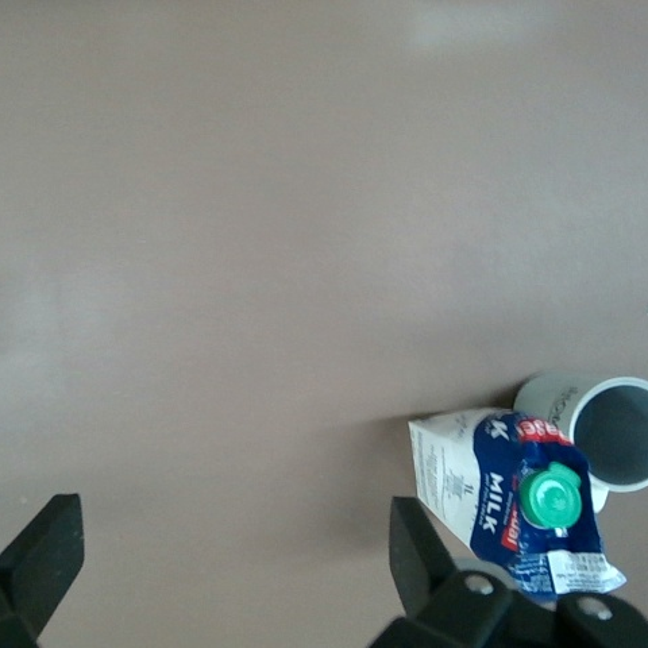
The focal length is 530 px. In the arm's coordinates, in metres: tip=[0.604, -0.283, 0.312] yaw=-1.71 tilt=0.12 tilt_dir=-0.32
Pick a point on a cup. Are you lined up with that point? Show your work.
Cup: pixel (620, 419)
Spot straight below the gripper: (251, 410)
Error right in the image ≈ 0.310 m
Error up in the image ≈ -0.009 m
Image right, in the arm's axes = (cos(yaw), sin(yaw)) = (cos(-1.71), sin(-1.71)) = (-0.139, -0.990)
Image up, in the arm's axes = (-sin(yaw), cos(yaw)) = (0.990, -0.139)
Move = error right × image right + error up × image up = 0.310 × (-0.139, -0.990) + (-0.009) × (0.990, -0.139) = (-0.052, -0.306) m
Target = tip + move = (0.604, -0.283) + (-0.052, -0.306) = (0.552, -0.589) m
Distance to move = √((-0.052)² + (-0.306)²) = 0.310 m
Lined up (within 0.02 m)? 0.310 ≥ 0.02, so no
